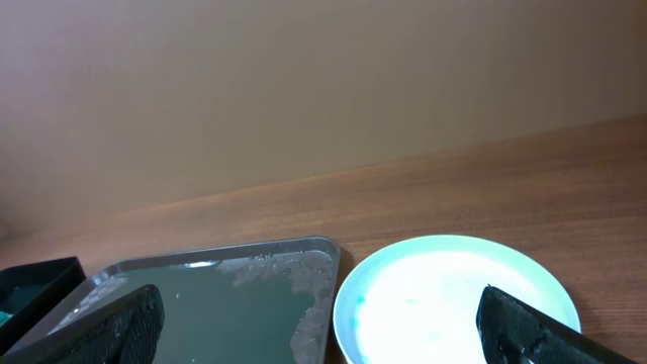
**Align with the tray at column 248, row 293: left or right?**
With respect to the fingers, the tray at column 248, row 293 is located on the left.

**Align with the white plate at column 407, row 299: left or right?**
With respect to the fingers, the white plate at column 407, row 299 is located on the right.

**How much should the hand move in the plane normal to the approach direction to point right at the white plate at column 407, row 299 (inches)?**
In the gripper frame, pointing the fingers straight at the white plate at column 407, row 299 calls for a shift of 3.3 inches right and 6.4 inches down.

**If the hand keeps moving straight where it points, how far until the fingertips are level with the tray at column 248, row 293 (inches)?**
Ignoring sideways offset, the tray at column 248, row 293 is ahead of the fingertips along the tool axis by 8.9 inches.

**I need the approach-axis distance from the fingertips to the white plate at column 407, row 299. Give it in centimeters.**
For the fingertips to be even with the white plate at column 407, row 299, the arm must advance 16.7 centimeters.

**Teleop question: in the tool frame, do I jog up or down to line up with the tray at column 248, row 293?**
In the end effector's frame, the vertical direction toward the tray at column 248, row 293 is down.

